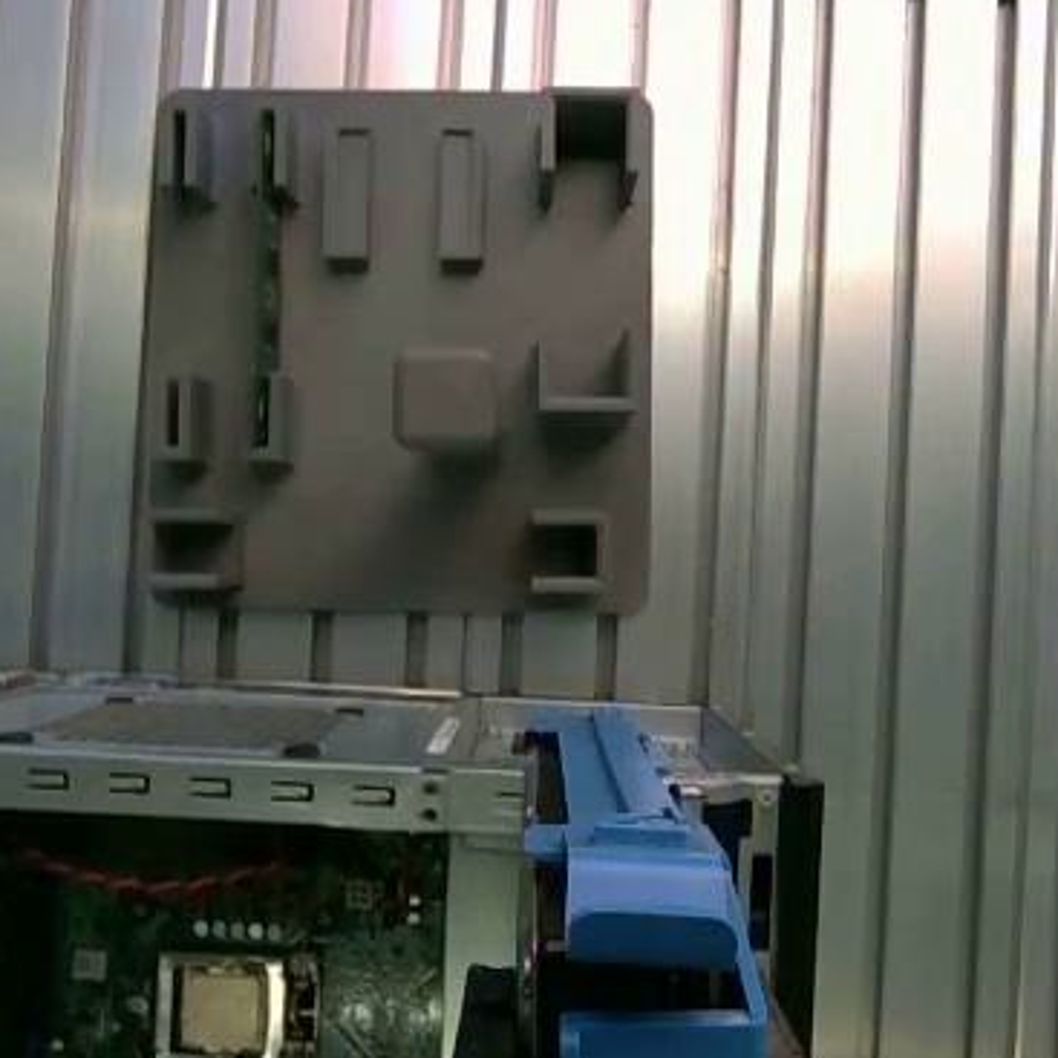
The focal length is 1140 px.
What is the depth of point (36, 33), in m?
0.480
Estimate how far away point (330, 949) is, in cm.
45.4
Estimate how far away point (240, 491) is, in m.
0.468
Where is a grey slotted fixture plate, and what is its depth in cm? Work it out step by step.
Pixel: (396, 309)
Opposite edges: (394, 93), (394, 609)
Size in pixels = 609 - 93 = 516 px
True size ≈ 21.4 cm
Distance = focal length · true size / size in pixels = 1140 · 21.4 / 516 = 47.3 cm
